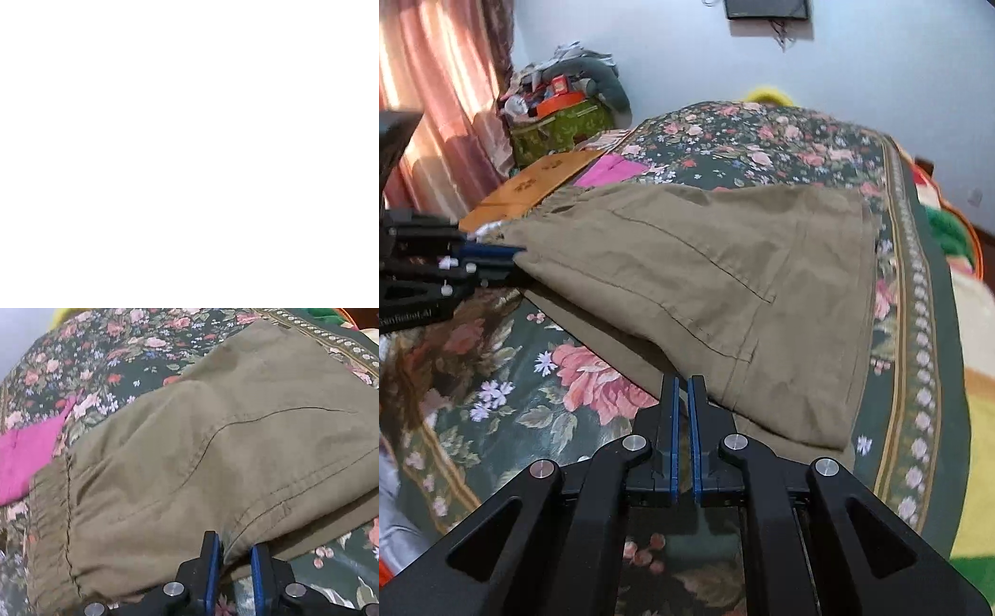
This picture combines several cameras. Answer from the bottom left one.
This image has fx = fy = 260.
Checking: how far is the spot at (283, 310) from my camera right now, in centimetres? 43.0 cm.
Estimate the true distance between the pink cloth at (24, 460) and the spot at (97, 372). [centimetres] 21.9 cm.
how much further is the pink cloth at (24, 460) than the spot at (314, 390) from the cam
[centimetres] 17.8 cm.
